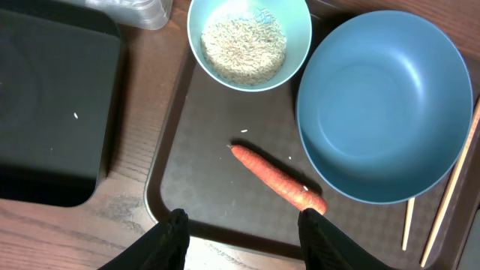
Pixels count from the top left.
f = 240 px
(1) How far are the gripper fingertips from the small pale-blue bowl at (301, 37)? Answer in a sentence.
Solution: The distance separating the small pale-blue bowl at (301, 37) from the fingertips is 210 millimeters.
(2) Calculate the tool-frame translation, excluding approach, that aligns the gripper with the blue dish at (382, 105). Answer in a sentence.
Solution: To line the gripper up with the blue dish at (382, 105) in its own frame, it should move 174 millimeters right and 26 millimeters down.
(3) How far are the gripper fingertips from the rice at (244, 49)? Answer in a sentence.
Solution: The distance separating the rice at (244, 49) from the fingertips is 207 millimeters.
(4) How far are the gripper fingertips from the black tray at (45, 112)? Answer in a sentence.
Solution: The distance separating the black tray at (45, 112) from the fingertips is 270 millimeters.
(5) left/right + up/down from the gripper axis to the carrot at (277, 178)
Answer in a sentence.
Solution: To line the gripper up with the carrot at (277, 178) in its own frame, it should move 40 millimeters right and 89 millimeters down.
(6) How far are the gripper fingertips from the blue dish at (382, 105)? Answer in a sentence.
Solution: The distance separating the blue dish at (382, 105) from the fingertips is 278 millimeters.
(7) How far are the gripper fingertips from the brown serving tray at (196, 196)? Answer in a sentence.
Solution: The distance separating the brown serving tray at (196, 196) from the fingertips is 197 millimeters.
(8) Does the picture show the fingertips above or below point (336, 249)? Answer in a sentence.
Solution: In the picture, the fingertips are above point (336, 249).
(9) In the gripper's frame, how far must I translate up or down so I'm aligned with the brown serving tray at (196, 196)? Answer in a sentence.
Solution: The up/down offset of the brown serving tray at (196, 196) from the tool axis, in gripper coordinates, is 115 millimeters down.
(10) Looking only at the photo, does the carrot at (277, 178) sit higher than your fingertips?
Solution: Yes.
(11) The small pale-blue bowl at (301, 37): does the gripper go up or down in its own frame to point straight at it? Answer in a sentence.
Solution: To aim directly at the small pale-blue bowl at (301, 37), the end effector must shift, in its own frame, up.
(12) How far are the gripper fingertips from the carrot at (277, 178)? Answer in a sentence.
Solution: The distance separating the carrot at (277, 178) from the fingertips is 179 millimeters.
